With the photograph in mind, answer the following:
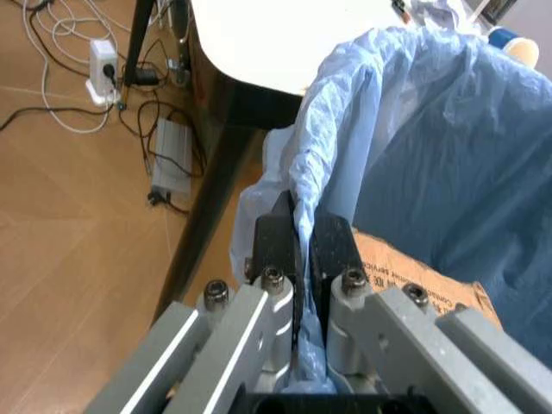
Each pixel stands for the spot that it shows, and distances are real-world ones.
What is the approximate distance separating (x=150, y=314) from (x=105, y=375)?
0.158m

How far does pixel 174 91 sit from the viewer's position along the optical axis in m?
1.251

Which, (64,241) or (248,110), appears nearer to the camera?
(248,110)

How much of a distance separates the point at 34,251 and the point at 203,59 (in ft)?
2.737

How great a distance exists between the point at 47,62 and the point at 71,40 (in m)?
0.138

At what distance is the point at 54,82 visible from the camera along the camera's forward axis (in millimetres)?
997

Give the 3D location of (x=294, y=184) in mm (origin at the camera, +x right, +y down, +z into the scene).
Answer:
(9, -8, 122)

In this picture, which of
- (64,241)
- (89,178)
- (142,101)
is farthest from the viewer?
(142,101)

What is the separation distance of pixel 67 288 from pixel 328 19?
834 millimetres

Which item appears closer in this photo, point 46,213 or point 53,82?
point 46,213

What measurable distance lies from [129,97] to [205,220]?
91.5 centimetres

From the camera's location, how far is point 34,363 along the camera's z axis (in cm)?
66.4

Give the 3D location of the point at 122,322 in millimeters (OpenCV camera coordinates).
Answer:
(-429, 242, 785)

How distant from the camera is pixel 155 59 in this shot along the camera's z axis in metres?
1.277

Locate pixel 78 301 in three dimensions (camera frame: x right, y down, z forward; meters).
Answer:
(-0.536, 0.191, 0.756)

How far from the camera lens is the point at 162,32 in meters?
1.367

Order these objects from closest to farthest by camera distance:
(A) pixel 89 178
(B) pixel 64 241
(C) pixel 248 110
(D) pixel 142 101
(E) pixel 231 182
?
(C) pixel 248 110, (E) pixel 231 182, (B) pixel 64 241, (A) pixel 89 178, (D) pixel 142 101

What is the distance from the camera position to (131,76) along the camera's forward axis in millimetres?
998

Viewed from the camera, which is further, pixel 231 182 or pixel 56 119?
pixel 56 119

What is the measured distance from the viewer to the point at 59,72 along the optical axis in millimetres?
1023

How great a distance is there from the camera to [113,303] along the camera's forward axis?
79.5 cm

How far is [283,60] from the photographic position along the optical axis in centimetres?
23.3

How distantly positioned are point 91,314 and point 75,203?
0.274 m
